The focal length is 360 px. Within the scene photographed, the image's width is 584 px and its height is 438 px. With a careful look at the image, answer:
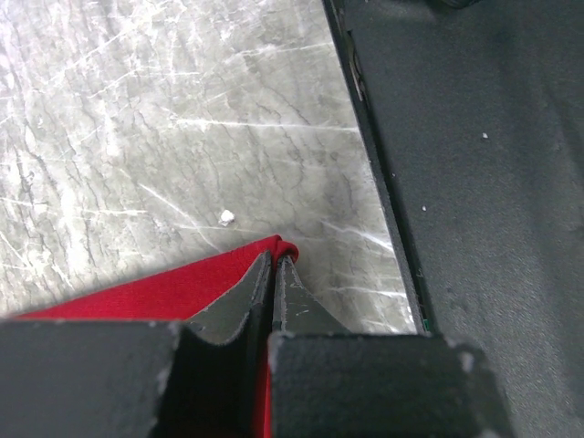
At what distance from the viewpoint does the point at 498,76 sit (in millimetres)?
138

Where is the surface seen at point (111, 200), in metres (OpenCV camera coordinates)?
(-0.100, -0.012, 0.198)

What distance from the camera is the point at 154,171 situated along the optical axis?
0.189 m

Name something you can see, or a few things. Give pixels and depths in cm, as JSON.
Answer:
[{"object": "shirt", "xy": [182, 284], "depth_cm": 17.7}]

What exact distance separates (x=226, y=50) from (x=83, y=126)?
0.096 m

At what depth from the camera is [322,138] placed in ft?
0.529

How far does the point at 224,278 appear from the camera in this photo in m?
0.170

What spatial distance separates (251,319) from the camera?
8.2cm

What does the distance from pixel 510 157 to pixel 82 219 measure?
21.8 centimetres

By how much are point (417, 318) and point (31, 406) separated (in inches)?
5.74

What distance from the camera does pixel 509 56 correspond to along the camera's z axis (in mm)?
137

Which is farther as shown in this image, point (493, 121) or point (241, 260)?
point (241, 260)

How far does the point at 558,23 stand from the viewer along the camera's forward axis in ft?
0.432

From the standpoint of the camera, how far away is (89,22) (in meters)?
0.199

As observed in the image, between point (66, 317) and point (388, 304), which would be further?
point (66, 317)

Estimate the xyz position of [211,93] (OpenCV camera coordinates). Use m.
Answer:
(-0.040, -0.064, 0.177)

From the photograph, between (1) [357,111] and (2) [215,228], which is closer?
(1) [357,111]

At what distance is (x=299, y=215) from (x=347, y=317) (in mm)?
51
